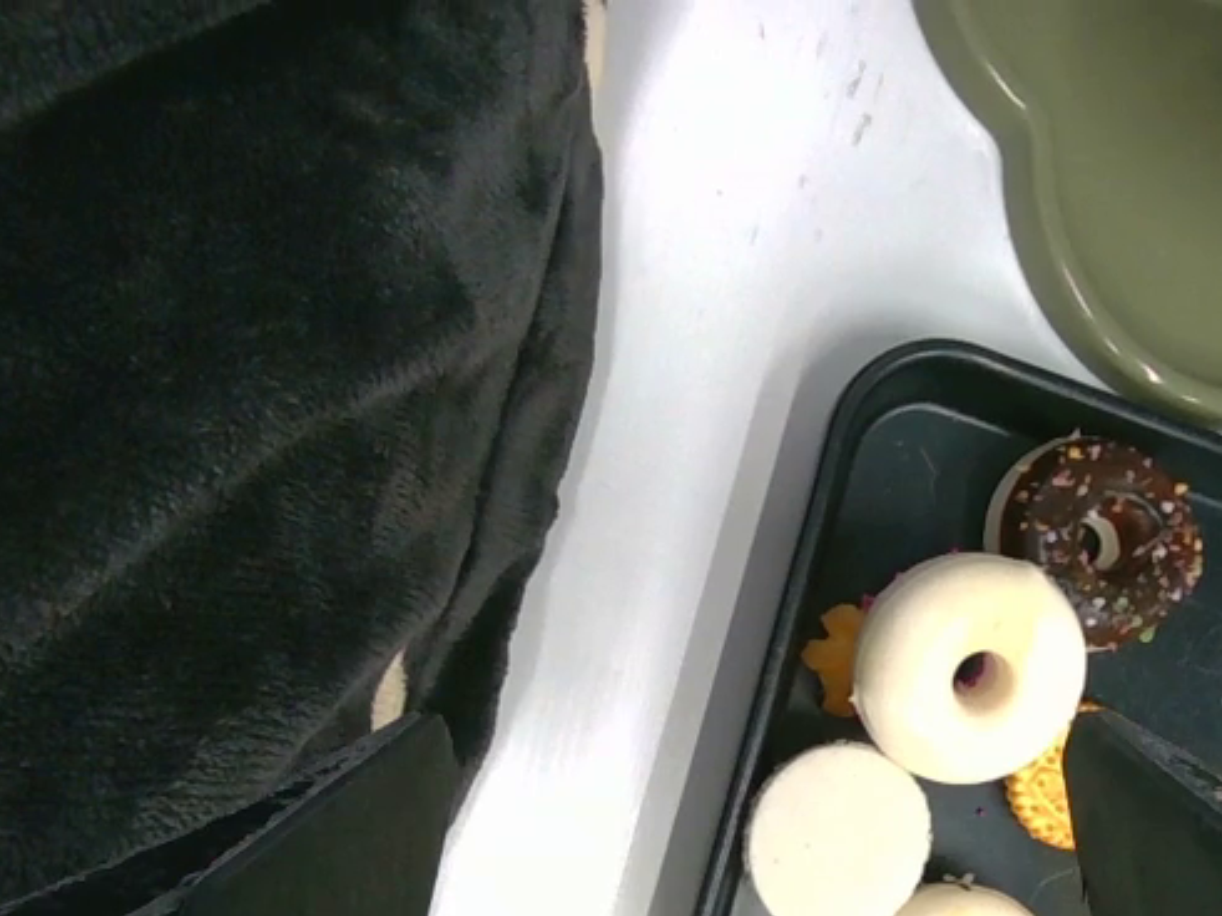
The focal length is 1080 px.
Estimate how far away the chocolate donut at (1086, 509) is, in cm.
34.1
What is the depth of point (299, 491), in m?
0.180
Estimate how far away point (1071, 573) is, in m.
0.328
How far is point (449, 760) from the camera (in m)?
0.148
